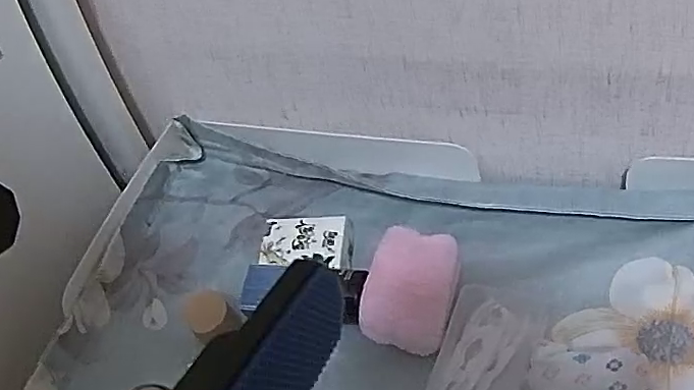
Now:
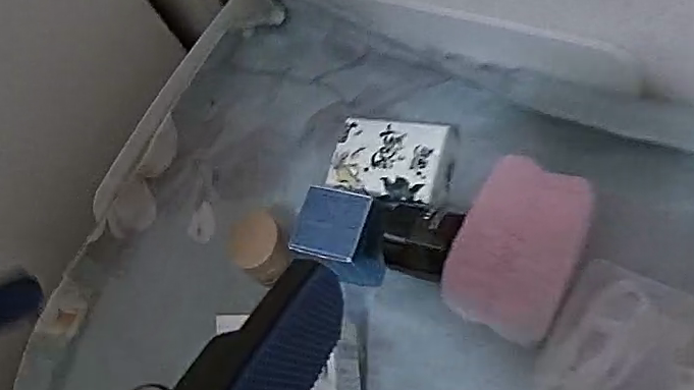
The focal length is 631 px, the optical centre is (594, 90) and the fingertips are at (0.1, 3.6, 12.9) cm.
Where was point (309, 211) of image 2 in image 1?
[251, 281]
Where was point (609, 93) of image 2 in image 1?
[458, 179]
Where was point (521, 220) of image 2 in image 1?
[410, 267]
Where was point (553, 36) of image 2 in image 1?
[412, 142]
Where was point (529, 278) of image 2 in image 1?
[421, 307]
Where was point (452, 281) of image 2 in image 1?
[366, 317]
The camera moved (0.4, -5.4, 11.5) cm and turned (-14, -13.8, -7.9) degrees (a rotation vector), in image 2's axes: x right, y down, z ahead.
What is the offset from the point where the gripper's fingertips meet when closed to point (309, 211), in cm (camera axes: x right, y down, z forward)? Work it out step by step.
Match in image 1: (251, 281)
Lens distortion: too large to triangulate
Depth ≈ 27.2 cm
Right of the camera ≈ -13.5 cm
Down from the camera ≈ 5.7 cm
From the fingertips = (right, down, depth) - fingertips = (-13.5, 5.7, 27.2) - (0.1, 3.6, 12.9) = (-13.6, 2.1, 14.3) cm
If I closed now, would that point be between the fingertips? no
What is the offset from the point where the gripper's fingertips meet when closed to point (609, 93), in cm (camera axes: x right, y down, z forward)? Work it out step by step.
Match in image 1: (458, 179)
Lens distortion: small
Without the rotation = (458, 179) rotated by (14, 13.8, 7.9) degrees = (612, 15)
Shift in y = 15 - 93 = -78 px
Pixels from centre = 15 - 90 = -75 px
Depth = (focal length · move down - pixels from centre · move ahead) / shift = (631 · (-5.4) - (-75) · 11.5) / (-78) = (-3407.4 - (-862.5)) / (-78) = -2544.9 / (-78) = 32.6 cm
Right of the camera = (x - centre x) · depth / focal length = (609 - 594) · 32.6 / 631 = 0.8 cm
Down from the camera = (y - centre y) · depth / focal length = (93 - 90) · 32.6 / 631 = 0.2 cm
From the fingertips = (right, down, depth) - fingertips = (0.8, 0.2, 32.6) - (0.1, 3.6, 12.9) = (0.7, -3.4, 19.7) cm
If I closed now, would that point be between the fingertips? no
